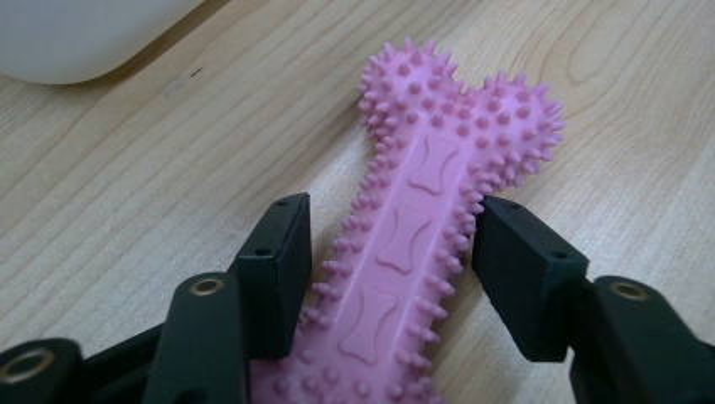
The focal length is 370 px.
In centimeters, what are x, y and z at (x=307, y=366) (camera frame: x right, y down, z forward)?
(-1.0, 3.2, 7.1)

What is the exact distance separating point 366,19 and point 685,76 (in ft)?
0.39

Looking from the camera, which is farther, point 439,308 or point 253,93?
point 253,93

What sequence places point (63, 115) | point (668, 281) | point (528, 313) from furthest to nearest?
point (63, 115)
point (668, 281)
point (528, 313)

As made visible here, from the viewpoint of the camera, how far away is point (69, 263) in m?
0.11

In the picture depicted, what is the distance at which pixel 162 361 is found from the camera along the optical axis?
49 millimetres

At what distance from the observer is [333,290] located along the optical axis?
0.07 meters

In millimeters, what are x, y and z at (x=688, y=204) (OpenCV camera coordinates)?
(106, 1, 116)

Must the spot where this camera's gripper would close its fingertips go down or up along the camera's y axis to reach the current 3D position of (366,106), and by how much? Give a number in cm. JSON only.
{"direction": "up", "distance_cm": 3.2}

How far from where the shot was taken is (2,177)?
12.2 cm

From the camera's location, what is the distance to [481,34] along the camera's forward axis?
138mm

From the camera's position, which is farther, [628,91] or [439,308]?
[628,91]

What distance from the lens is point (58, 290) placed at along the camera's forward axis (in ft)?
0.36

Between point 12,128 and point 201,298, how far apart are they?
123mm

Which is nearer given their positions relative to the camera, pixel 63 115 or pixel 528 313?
pixel 528 313

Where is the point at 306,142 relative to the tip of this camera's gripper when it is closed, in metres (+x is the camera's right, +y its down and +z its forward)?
(-0.027, -0.028, 0.012)

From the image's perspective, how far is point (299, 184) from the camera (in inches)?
4.75

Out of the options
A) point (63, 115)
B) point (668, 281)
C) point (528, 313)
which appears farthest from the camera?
point (63, 115)

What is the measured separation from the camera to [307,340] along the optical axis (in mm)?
73

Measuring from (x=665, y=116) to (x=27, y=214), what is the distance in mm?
217

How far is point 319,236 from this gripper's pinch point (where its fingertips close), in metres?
0.02

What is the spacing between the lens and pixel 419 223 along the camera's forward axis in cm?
8.0

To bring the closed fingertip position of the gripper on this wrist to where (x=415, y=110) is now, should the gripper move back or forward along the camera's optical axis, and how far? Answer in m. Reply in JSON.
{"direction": "back", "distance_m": 0.025}

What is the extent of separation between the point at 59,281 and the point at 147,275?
2.7cm

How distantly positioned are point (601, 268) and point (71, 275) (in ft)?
0.53

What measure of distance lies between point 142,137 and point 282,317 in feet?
0.31

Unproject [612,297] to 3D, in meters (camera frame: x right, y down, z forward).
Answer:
(0.043, 0.016, 0.061)
